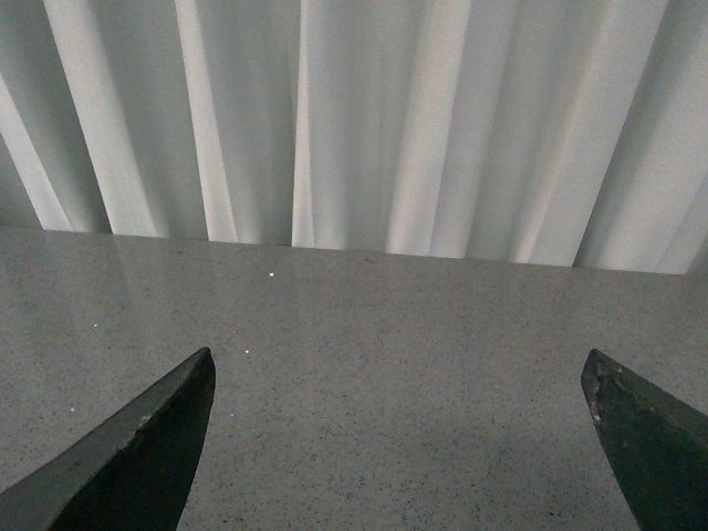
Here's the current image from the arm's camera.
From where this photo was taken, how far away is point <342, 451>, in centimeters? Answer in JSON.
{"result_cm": 38.4}
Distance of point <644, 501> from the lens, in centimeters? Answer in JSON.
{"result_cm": 8.1}
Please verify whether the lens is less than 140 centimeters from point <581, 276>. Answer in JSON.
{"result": true}
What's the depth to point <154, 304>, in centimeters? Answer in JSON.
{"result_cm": 55.4}
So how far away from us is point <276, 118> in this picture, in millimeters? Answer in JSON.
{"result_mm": 608}
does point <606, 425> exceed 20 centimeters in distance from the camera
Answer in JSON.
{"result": false}
